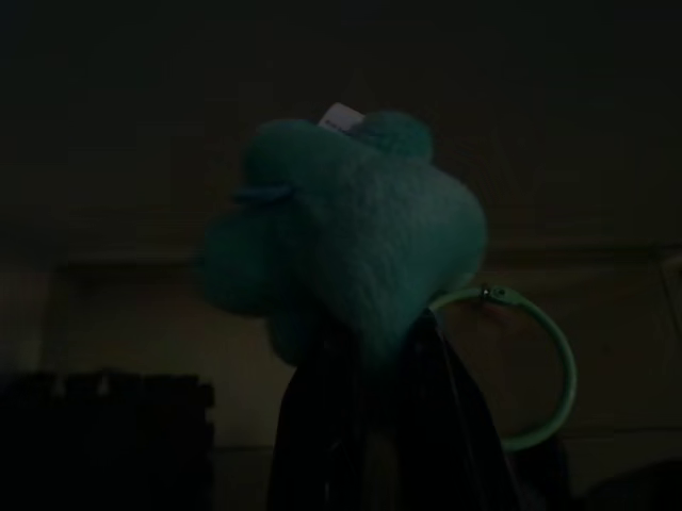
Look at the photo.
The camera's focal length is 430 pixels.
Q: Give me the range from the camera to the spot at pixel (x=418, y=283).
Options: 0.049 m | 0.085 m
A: 0.085 m
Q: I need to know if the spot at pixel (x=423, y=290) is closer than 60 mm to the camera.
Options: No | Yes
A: No
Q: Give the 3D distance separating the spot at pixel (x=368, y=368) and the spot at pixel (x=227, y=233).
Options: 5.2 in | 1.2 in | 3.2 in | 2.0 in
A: 2.0 in
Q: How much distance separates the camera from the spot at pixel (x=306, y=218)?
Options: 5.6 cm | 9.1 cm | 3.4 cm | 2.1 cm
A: 9.1 cm
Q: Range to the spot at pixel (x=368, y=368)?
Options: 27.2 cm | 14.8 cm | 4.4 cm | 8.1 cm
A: 8.1 cm
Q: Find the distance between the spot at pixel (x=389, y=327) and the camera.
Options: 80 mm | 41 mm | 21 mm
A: 80 mm
